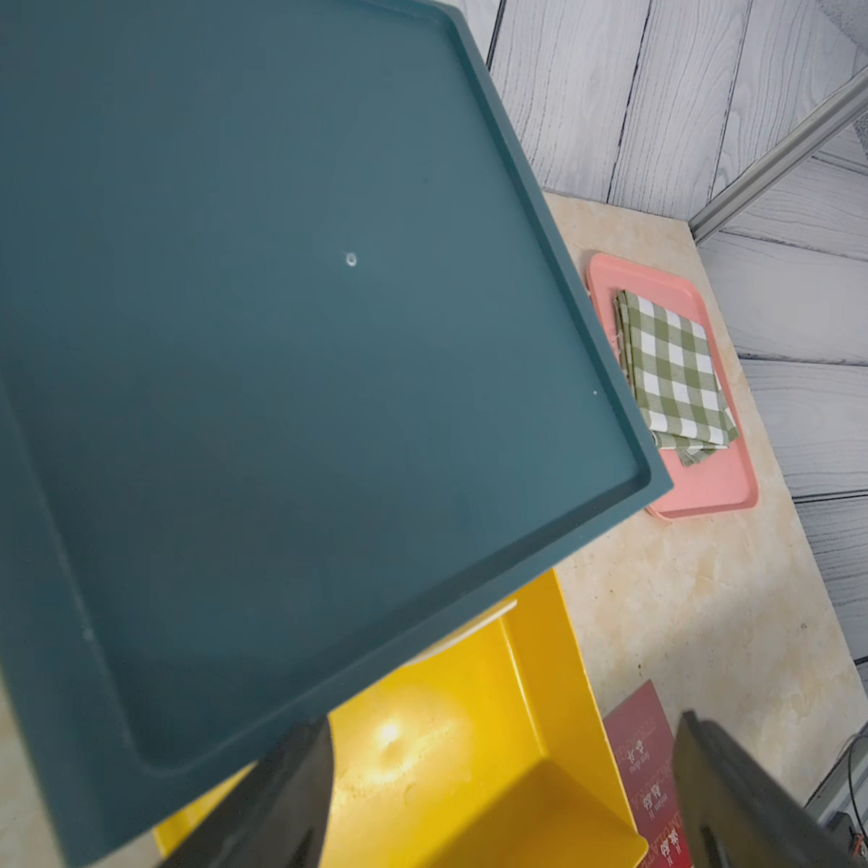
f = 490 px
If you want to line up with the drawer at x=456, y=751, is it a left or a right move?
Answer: left
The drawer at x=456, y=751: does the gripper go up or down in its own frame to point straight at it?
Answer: down
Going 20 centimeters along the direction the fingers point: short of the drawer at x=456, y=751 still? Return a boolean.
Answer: false
